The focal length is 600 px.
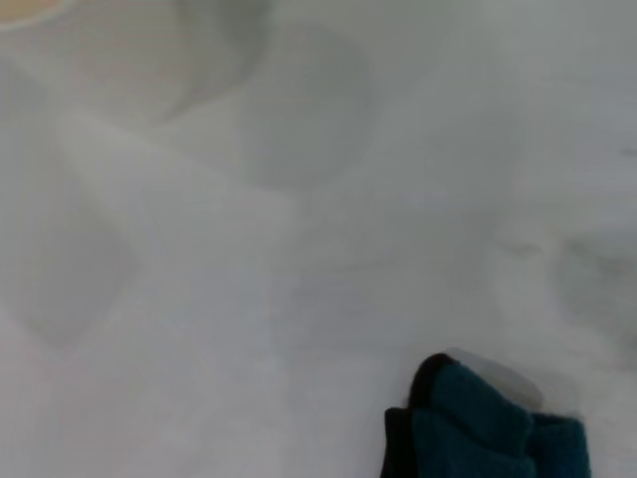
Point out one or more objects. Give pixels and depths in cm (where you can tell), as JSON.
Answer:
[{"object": "rag", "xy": [488, 429]}, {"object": "bare table", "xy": [300, 250], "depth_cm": 24.6}]

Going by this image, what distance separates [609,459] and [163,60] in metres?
0.236

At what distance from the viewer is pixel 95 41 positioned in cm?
26.1

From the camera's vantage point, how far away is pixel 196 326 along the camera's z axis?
0.826 ft

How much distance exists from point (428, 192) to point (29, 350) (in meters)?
0.186

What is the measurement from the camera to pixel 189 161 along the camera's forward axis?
255 millimetres

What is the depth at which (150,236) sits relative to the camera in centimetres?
25.6

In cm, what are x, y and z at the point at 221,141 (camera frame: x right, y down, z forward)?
(-4.4, -4.1, 25.3)

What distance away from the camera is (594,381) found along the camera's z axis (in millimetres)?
225

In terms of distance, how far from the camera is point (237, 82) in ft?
0.830

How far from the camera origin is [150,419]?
25.5 centimetres

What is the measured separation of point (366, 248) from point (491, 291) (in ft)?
0.166

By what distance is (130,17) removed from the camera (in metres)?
0.258

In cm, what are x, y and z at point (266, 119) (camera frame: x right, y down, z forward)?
(-2.5, -5.0, 25.1)

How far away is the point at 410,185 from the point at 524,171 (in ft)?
0.141
